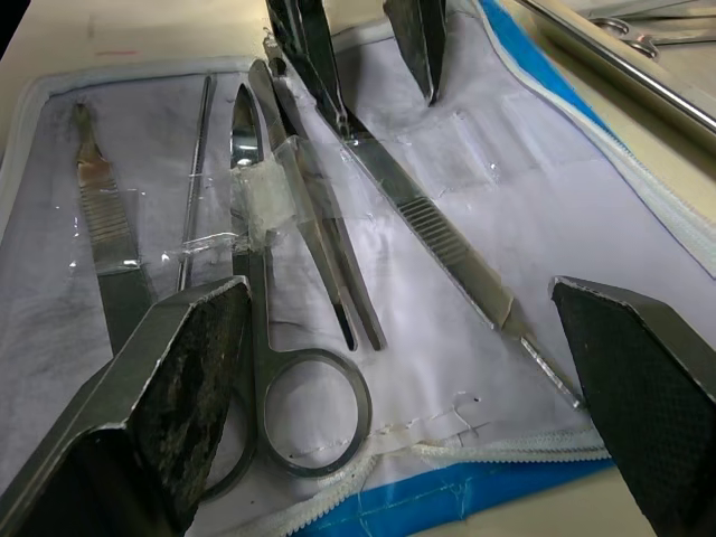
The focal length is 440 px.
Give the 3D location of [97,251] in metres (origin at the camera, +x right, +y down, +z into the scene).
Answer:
(-0.066, -0.003, 0.110)

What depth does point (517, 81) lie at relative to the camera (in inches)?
5.93

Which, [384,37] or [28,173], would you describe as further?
[384,37]

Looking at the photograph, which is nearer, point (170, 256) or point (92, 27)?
point (170, 256)

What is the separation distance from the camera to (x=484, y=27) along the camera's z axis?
0.167 meters

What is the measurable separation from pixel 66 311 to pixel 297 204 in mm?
60

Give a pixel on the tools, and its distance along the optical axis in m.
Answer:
(304, 214), 0.114 m

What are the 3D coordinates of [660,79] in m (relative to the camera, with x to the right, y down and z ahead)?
(0.103, -0.062, 0.150)

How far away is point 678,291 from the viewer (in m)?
0.100

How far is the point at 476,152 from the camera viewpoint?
130 mm

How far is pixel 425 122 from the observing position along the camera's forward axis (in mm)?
141

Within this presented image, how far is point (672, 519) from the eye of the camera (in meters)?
0.063

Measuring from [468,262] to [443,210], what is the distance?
0.019 m

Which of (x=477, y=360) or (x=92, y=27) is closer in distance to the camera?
(x=477, y=360)

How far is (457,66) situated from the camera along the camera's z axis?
15.5 centimetres

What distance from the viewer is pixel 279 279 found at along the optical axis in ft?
0.341

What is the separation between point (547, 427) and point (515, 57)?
0.437 ft

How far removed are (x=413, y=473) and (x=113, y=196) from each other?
104 mm
